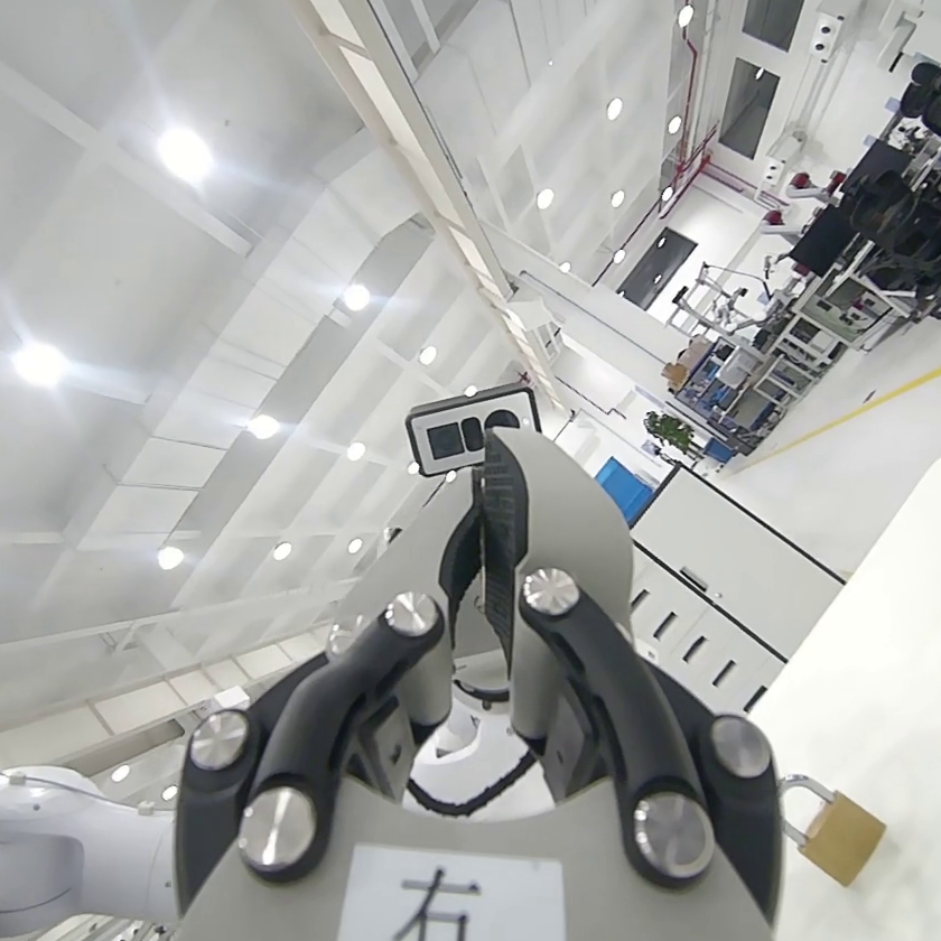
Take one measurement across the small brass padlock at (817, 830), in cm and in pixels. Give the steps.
Physical size ≈ 4.4 cm
Edges: (801, 853), (843, 795)
Size in pixels = √((843 - 801)² + (853 - 795)²) = 72 px
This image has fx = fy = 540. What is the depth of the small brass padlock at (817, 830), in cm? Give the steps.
Distance = focal length × physical size / size in pixels = 540 × 4.4 / 72 = 33.0 cm
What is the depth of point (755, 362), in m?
5.000
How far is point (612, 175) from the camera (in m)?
5.188
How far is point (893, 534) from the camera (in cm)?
53.5
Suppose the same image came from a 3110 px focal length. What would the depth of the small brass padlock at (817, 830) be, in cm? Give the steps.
Distance = focal length × physical size / size in pixels = 3110 × 4.4 / 72 = 190.1 cm
